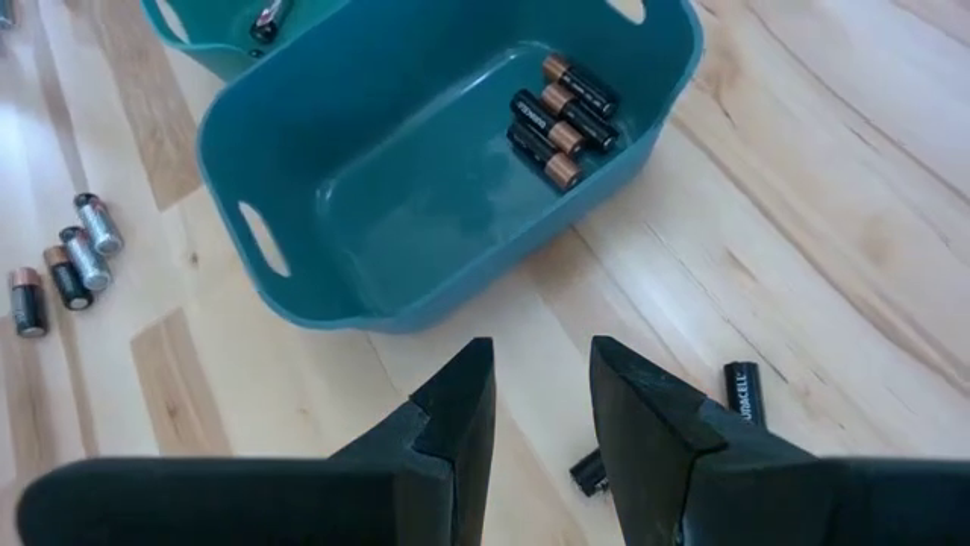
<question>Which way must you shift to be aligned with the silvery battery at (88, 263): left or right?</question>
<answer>left</answer>
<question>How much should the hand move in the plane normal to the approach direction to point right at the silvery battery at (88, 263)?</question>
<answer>left by 269 mm / down by 44 mm</answer>
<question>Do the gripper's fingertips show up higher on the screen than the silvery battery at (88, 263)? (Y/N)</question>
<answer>N</answer>
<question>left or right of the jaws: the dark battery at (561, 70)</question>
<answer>right</answer>
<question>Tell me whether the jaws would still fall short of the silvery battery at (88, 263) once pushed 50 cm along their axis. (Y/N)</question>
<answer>N</answer>
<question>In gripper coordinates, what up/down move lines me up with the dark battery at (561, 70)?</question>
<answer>up by 68 mm</answer>
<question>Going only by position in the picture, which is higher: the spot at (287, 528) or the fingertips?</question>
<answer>the fingertips</answer>
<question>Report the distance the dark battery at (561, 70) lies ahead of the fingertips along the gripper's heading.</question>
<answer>201 mm</answer>
